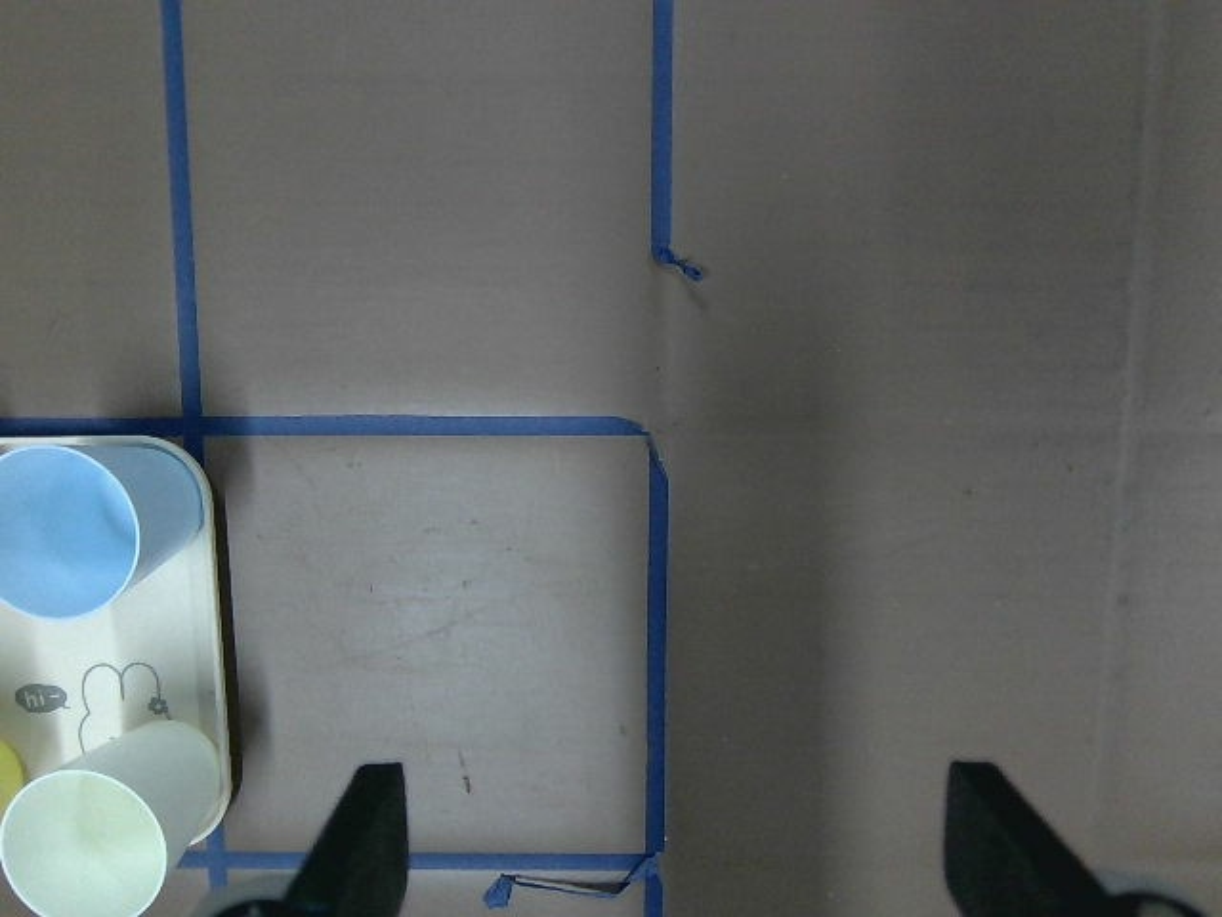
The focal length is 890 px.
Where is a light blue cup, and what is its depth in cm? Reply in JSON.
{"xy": [96, 516], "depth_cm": 45.5}
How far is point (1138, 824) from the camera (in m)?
0.483
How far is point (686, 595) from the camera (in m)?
0.467
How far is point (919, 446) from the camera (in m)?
0.457
